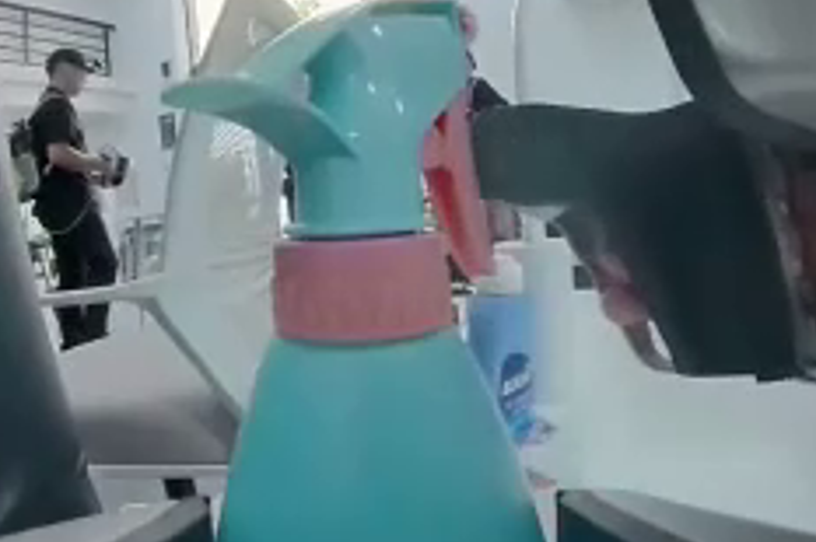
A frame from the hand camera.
Input: How long is the pink collar in actual size? In millimetres, please.
Output: Roughly 33 millimetres at its longest.
Input: How far back from the lens is the pink collar? In millimetres, please.
Output: Its depth is about 97 millimetres.
Input: Quick one: is the pink collar under 30 millimetres wide? (yes/no)
Output: Yes.
